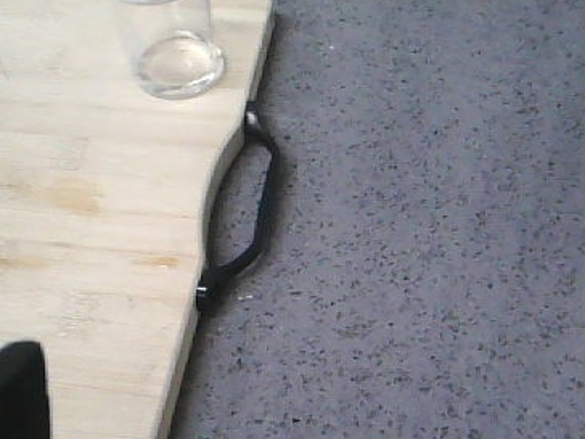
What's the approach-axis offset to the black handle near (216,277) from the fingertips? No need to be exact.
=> 183 millimeters forward.
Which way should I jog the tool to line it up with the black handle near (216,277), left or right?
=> Pretty sure it's left.
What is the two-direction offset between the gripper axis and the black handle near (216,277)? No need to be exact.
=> Shift 47 millimeters left and 76 millimeters down.
